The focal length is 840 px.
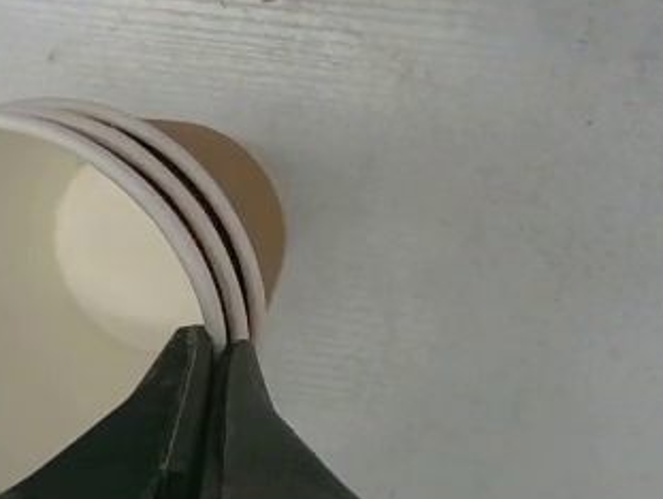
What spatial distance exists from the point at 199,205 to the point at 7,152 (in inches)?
1.90

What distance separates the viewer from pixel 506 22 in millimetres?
279

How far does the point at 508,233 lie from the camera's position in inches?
11.55

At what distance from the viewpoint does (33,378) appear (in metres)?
0.190

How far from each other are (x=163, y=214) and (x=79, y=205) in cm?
7.2

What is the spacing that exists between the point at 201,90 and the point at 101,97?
1.33 inches

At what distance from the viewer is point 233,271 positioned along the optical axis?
0.162 metres

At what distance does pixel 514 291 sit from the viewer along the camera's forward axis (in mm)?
298

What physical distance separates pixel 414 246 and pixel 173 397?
19.2cm

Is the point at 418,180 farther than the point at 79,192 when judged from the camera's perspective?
Yes

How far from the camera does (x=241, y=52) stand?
0.275 metres

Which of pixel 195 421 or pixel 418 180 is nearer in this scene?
pixel 195 421

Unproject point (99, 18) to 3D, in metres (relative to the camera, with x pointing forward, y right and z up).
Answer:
(0.270, -0.077, 0.076)

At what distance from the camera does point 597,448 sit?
31.1 centimetres

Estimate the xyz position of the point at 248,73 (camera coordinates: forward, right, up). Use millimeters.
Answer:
(277, -28, 58)

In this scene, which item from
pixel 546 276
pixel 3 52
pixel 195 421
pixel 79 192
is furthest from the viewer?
pixel 546 276

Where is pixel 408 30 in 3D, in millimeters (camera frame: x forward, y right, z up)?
(278, 24, 71)

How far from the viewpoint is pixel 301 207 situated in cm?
28.7

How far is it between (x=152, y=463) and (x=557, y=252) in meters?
0.232

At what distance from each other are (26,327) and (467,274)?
0.157m

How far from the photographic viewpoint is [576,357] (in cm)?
30.4

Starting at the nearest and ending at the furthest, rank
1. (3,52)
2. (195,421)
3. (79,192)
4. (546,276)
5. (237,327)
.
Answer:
(195,421), (237,327), (79,192), (3,52), (546,276)

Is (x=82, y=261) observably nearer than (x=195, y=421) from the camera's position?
No
